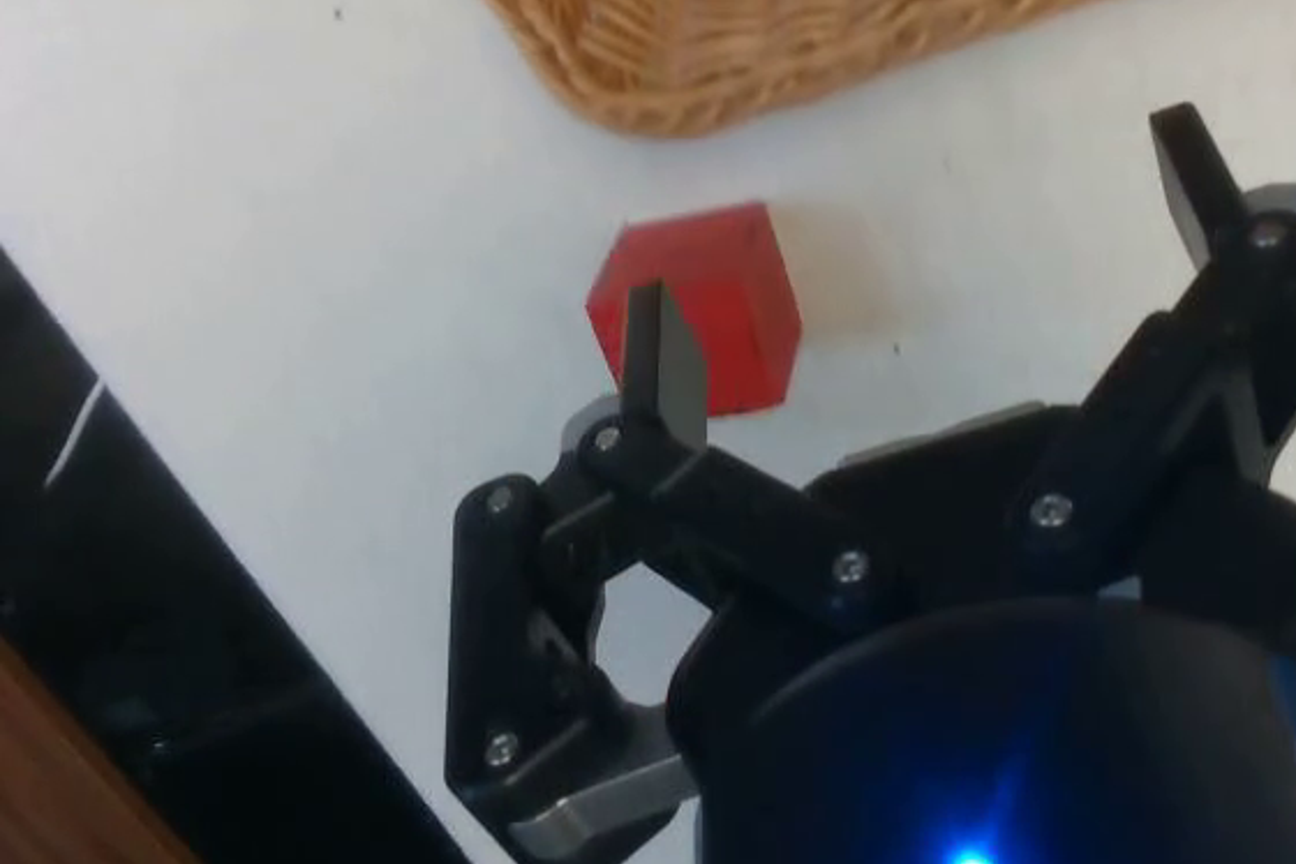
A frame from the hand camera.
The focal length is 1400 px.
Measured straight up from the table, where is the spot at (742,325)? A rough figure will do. 2 in
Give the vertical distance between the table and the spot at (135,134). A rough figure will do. 0 in
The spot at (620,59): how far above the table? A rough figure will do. 2 in
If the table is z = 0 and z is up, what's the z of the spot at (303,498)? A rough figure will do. 0 in
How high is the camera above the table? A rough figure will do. 15 in
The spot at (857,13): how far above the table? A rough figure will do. 2 in
